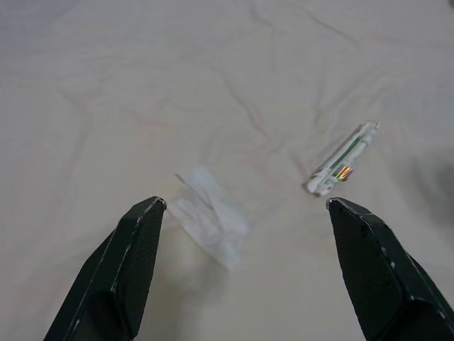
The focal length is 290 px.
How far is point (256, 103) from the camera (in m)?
0.43
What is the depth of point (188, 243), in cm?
32.9
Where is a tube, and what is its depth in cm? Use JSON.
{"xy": [342, 158], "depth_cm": 38.0}
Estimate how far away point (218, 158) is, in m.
0.38
